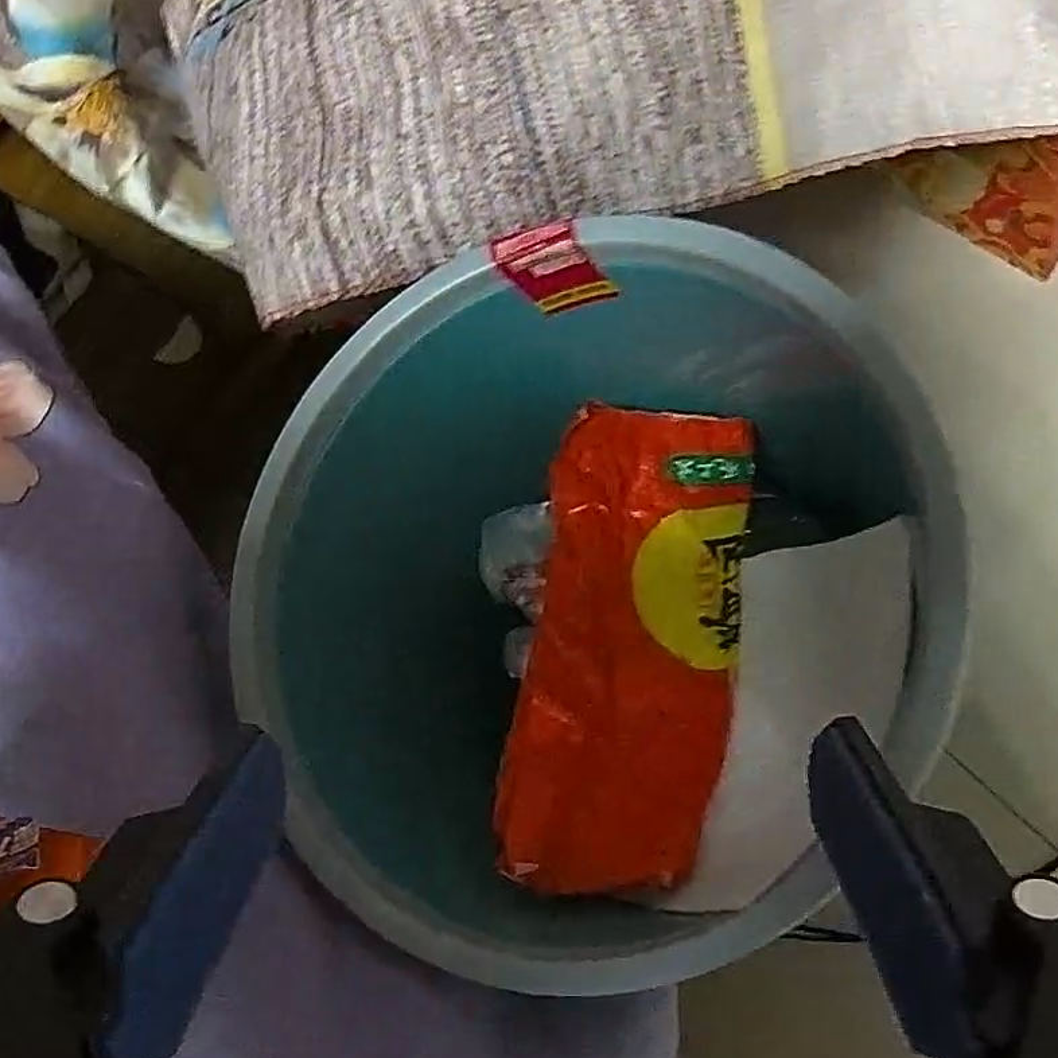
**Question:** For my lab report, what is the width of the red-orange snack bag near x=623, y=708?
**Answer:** The red-orange snack bag near x=623, y=708: about 7.3 centimetres.

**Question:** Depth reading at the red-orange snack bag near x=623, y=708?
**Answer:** It's about 28.2 centimetres away.

